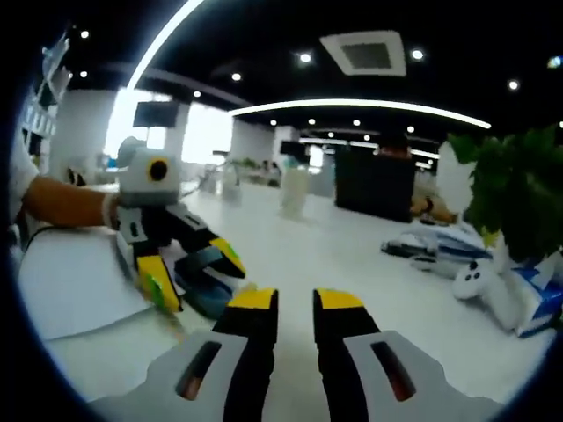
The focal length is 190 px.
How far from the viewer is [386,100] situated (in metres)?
3.331

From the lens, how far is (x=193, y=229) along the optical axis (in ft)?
0.565

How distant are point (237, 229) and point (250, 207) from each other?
0.686 ft

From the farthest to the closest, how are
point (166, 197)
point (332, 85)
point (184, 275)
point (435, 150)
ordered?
1. point (435, 150)
2. point (332, 85)
3. point (166, 197)
4. point (184, 275)

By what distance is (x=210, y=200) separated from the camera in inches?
22.13

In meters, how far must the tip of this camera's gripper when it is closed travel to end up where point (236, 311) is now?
0.067

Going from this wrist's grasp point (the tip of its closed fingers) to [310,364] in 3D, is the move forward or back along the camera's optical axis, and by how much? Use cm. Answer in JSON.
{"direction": "back", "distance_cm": 3.7}

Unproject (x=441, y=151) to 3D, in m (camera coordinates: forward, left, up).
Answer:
(4.074, -4.383, 1.575)

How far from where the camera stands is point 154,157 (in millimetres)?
155

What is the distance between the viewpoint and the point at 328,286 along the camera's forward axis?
7.73 inches

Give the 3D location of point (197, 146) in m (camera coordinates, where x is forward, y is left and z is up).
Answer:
(4.553, 2.648, 1.632)

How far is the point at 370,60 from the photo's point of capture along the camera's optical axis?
6.196 ft

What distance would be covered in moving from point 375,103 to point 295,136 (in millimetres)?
2927

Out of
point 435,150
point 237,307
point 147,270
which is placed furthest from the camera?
point 435,150

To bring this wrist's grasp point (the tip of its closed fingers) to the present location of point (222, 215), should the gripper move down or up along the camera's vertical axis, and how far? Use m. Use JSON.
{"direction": "up", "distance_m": 0.030}

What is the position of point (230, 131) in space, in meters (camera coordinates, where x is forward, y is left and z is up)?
(5.429, 1.970, 2.349)

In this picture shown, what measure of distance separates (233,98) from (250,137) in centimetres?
166.2

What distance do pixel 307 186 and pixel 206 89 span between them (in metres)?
4.813

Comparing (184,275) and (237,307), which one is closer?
(237,307)

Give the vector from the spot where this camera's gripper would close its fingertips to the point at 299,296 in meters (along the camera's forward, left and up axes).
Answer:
(0.044, 0.004, -0.036)

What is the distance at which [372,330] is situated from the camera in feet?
0.200

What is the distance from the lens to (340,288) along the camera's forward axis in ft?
0.628

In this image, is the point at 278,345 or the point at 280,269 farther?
the point at 280,269

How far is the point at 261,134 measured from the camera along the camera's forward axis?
20.377 feet

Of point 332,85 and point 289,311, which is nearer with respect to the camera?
point 289,311

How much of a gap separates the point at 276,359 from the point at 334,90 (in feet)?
15.111

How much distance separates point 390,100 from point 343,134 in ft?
6.847
